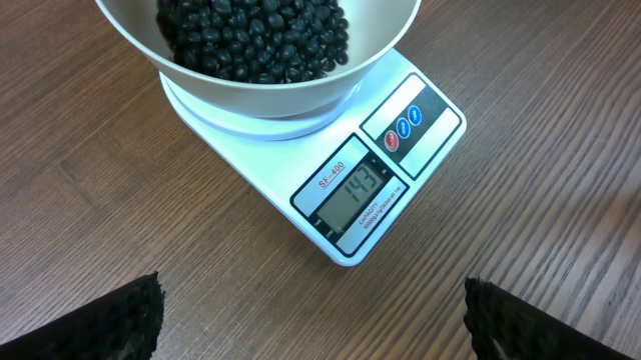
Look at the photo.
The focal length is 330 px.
What advance is still needed to bring the fingertips level with the display at (x=362, y=185), in cm? A rough figure will do. Digits only.
Answer:
13
How do I reposition the tool tip sideways and up or down so it's aimed at the bowl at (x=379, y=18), in cm? A rough figure will do. Digits only. Positive means right and down.
Answer:
4, -7
Where's the display at (x=362, y=185) relative to the claw, left or right?
Answer:
right
